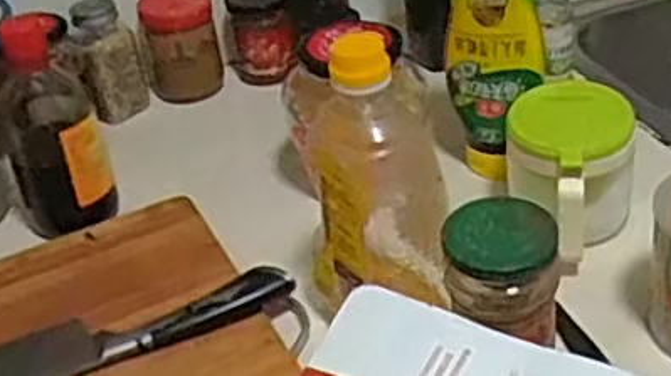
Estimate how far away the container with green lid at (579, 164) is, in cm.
70.6
